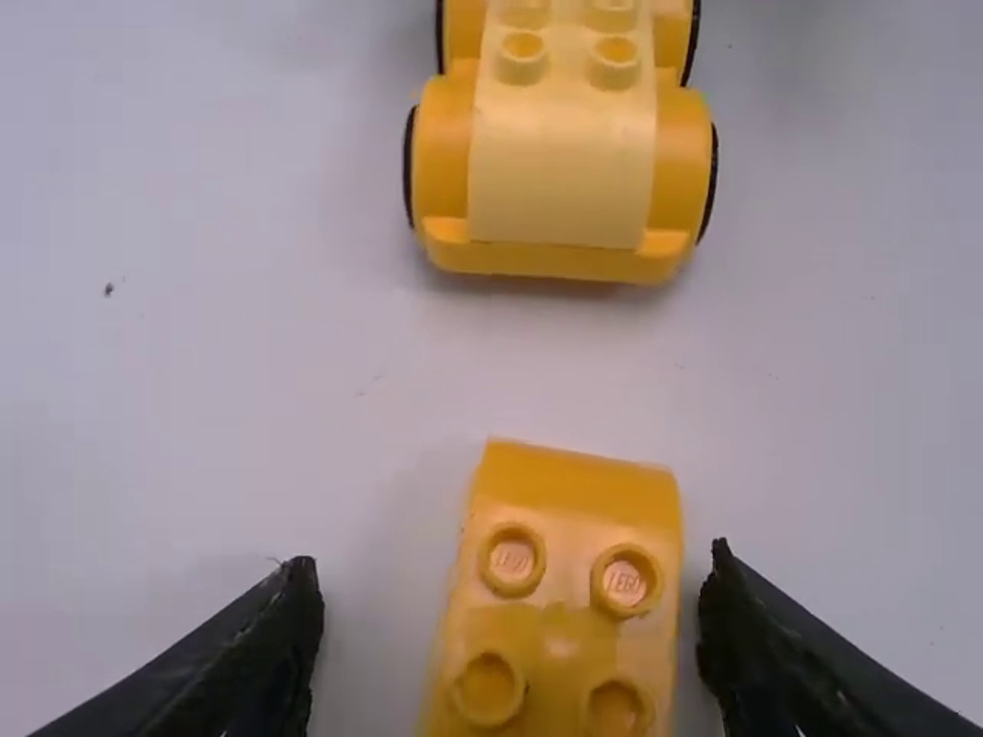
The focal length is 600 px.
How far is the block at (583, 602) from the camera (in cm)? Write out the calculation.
Actual span ≈ 3.1 cm
Opposite edges: (451, 587), (678, 613)
Span in the image = sqrt((678 - 451)^2 + (613 - 587)^2) = 228 px
Distance from the camera = focal length * actual span / span in the image = 600 * 3.1 / 228 = 8.2 cm
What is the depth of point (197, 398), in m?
0.120
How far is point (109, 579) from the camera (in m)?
0.104
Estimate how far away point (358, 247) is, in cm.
13.7
